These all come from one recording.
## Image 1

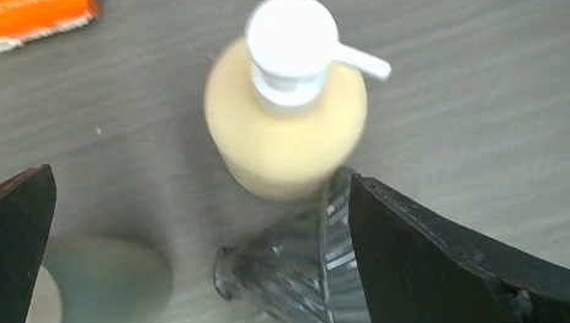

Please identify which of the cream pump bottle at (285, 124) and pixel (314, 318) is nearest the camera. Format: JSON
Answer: {"answer": "cream pump bottle at (285, 124)"}
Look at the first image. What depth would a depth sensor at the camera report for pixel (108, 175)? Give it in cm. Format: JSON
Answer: {"answer_cm": 35.3}
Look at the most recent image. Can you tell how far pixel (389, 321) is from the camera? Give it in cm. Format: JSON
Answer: {"answer_cm": 12.4}
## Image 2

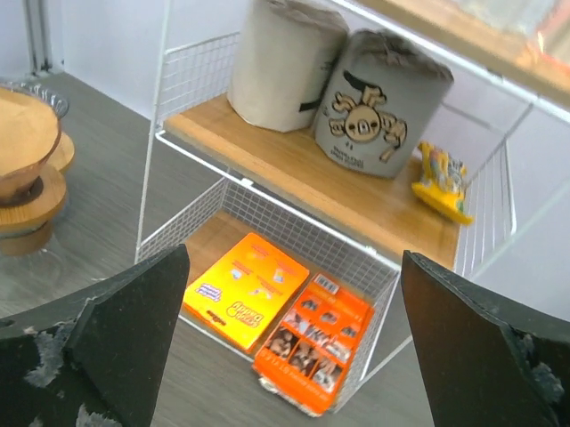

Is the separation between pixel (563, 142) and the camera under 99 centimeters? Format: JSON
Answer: {"answer": true}
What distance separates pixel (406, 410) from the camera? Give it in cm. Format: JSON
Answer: {"answer_cm": 49.0}
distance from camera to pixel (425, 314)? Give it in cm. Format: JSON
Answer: {"answer_cm": 11.9}
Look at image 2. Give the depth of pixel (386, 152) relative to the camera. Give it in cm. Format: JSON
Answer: {"answer_cm": 36.5}
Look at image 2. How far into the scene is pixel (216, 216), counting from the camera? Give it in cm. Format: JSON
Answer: {"answer_cm": 62.4}
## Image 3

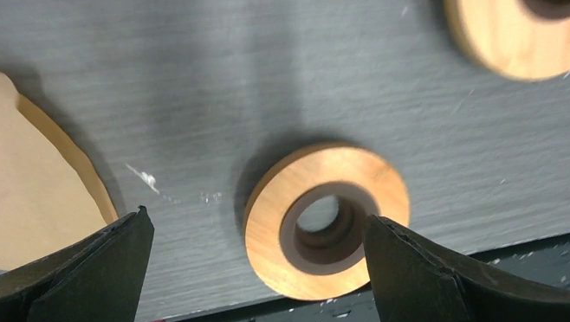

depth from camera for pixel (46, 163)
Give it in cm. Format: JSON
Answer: {"answer_cm": 16.9}
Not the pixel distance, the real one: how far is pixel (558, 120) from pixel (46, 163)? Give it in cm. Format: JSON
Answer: {"answer_cm": 31.2}
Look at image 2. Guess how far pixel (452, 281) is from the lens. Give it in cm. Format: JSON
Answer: {"answer_cm": 10.6}
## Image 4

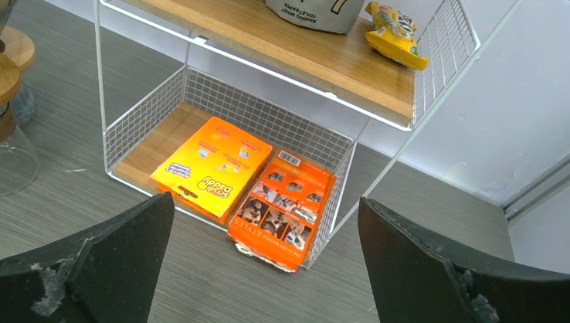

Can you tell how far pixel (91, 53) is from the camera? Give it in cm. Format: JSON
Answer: {"answer_cm": 60.6}
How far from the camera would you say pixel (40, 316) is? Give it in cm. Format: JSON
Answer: {"answer_cm": 6.2}
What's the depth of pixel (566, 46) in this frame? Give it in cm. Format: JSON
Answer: {"answer_cm": 50.0}
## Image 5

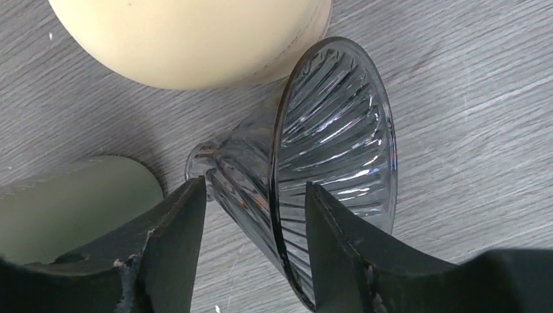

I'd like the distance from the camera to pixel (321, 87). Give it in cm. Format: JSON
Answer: {"answer_cm": 15.2}
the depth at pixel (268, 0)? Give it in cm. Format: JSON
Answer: {"answer_cm": 8.6}
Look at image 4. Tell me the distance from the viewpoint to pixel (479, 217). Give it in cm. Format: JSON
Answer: {"answer_cm": 62.4}
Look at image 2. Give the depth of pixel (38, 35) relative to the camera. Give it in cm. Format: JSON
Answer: {"answer_cm": 78.1}
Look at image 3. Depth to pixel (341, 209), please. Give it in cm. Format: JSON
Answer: {"answer_cm": 24.0}
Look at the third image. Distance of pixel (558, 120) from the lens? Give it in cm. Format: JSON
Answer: {"answer_cm": 26.2}
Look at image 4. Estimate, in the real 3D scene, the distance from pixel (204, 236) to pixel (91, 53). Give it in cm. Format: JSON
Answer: {"answer_cm": 43.5}
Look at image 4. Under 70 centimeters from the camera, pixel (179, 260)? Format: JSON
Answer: {"answer": true}
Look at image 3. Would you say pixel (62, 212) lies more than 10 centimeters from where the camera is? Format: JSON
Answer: {"answer": true}
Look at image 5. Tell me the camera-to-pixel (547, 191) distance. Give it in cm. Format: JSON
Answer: {"answer_cm": 19.3}
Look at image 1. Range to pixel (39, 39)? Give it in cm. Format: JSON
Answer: {"answer_cm": 36.7}
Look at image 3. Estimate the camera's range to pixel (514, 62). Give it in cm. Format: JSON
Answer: {"answer_cm": 20.7}
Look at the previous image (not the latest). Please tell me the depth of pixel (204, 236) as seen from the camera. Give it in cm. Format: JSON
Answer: {"answer_cm": 42.7}
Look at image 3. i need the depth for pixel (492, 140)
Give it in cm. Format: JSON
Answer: {"answer_cm": 25.3}
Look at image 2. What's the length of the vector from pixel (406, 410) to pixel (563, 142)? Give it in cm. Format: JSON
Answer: {"answer_cm": 41.9}
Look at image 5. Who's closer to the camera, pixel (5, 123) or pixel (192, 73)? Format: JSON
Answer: {"answer": "pixel (192, 73)"}
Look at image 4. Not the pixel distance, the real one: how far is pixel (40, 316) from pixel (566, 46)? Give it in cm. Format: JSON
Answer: {"answer_cm": 66.1}
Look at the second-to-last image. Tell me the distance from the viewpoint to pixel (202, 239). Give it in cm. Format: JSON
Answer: {"answer_cm": 42.4}
